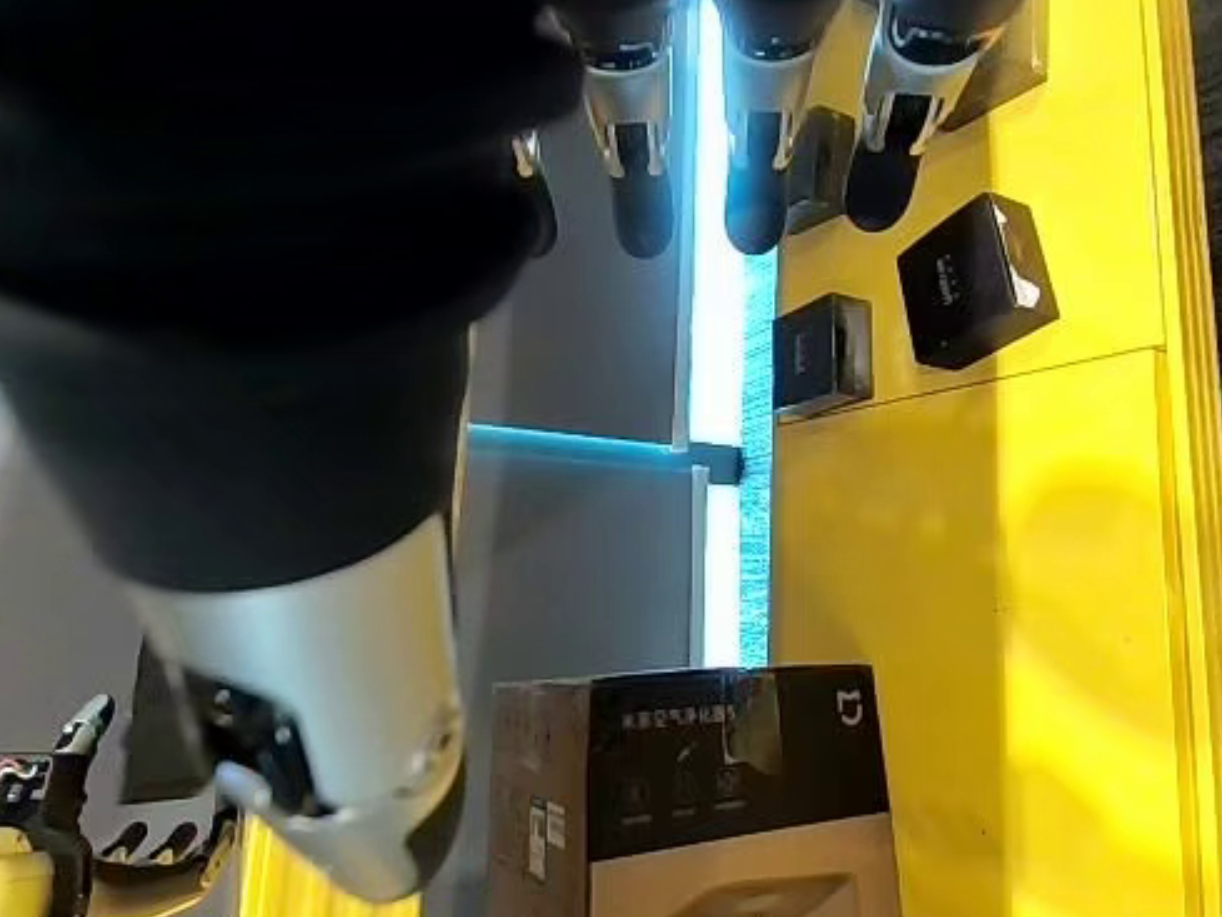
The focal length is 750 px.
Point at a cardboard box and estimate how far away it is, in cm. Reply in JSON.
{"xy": [708, 798], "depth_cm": 53.8}
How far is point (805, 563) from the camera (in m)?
0.76
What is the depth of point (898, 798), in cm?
61.2
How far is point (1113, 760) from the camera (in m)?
0.47
